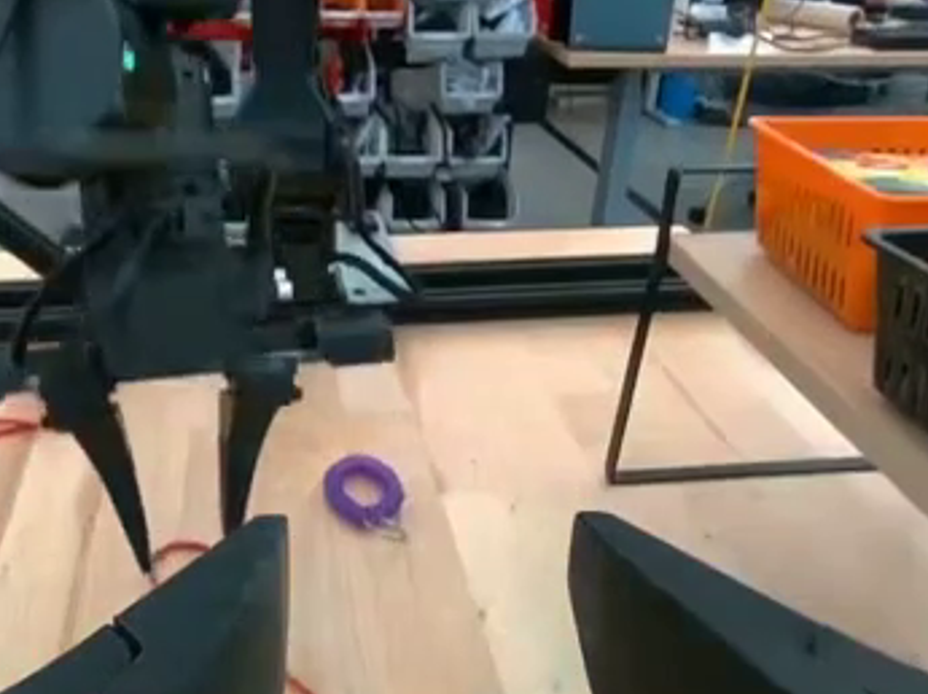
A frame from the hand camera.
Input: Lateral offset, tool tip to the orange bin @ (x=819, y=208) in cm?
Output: right 17.2
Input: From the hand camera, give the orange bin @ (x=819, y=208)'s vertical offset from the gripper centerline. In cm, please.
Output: up 0.8
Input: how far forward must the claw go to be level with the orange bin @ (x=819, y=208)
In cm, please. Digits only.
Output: 24.4
